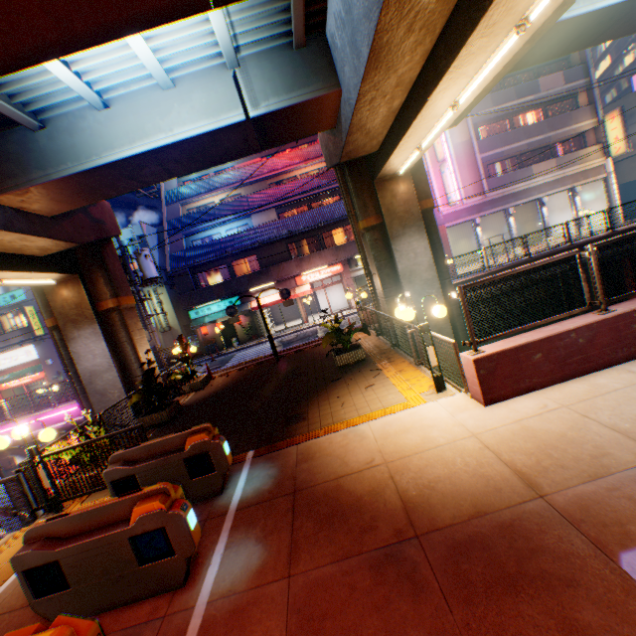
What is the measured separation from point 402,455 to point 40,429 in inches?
770

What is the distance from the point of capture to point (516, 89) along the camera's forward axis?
2530 cm

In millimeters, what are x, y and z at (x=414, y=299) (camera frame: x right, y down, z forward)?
(4106, -779, 13477)

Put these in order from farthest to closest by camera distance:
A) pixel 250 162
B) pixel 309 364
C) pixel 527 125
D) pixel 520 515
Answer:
1. pixel 250 162
2. pixel 527 125
3. pixel 309 364
4. pixel 520 515

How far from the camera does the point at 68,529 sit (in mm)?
4020

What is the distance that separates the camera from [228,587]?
12.2 ft

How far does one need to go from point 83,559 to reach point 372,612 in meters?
3.47

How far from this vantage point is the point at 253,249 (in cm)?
2648

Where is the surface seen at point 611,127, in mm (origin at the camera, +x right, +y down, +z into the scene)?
(22884, -14830, 24781)

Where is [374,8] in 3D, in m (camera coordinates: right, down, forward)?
(0.92, -5.05, 5.19)

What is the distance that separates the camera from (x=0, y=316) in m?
26.3

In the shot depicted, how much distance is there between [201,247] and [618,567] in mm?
27299

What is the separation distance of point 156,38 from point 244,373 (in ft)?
38.4

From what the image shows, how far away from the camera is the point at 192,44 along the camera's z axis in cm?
742

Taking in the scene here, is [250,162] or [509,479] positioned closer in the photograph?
[509,479]

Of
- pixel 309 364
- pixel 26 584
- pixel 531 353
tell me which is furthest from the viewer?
pixel 309 364

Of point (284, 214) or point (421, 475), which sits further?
point (284, 214)

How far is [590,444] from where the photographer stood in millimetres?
4145

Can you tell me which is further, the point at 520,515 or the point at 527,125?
the point at 527,125

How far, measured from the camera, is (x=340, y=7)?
6633mm

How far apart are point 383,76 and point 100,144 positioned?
726cm

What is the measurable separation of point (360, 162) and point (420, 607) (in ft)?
44.9

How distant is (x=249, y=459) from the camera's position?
21.6ft
